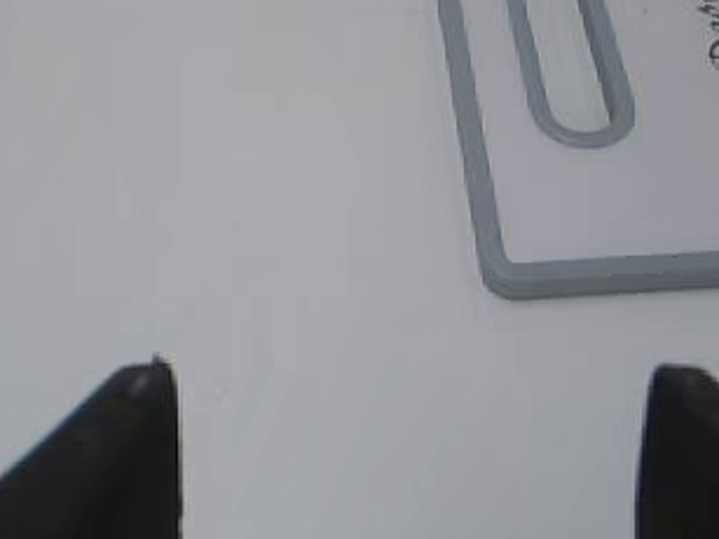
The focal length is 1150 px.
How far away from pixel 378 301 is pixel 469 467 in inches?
2.58

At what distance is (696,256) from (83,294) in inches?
8.24

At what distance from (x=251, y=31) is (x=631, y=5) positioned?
0.157m

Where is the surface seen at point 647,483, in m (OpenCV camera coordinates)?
(0.029, 0.021, 0.117)

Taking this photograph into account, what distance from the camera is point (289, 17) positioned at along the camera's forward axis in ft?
1.539

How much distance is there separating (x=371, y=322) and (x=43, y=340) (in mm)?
107

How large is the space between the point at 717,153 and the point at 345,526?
19.4cm

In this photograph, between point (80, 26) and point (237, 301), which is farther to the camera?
point (80, 26)

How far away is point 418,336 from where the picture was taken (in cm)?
38.4

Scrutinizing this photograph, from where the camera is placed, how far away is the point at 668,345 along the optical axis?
381 mm

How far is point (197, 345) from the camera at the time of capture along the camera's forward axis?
0.383m

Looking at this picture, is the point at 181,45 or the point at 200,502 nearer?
the point at 200,502

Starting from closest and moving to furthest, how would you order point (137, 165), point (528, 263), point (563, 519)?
point (563, 519), point (528, 263), point (137, 165)

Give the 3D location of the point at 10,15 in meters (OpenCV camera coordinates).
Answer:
(-0.144, -0.105, 0.472)

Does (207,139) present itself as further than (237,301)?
Yes

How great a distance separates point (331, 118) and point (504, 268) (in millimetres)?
96

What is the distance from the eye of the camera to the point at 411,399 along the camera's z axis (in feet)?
1.217

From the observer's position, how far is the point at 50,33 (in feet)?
1.526

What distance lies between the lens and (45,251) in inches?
15.91

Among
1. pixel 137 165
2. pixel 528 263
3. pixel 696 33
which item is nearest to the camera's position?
pixel 528 263

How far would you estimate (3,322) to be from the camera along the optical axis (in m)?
0.389

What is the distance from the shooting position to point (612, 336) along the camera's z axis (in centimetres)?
38.3

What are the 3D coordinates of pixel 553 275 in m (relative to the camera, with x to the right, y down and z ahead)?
(0.066, 0.002, 0.388)
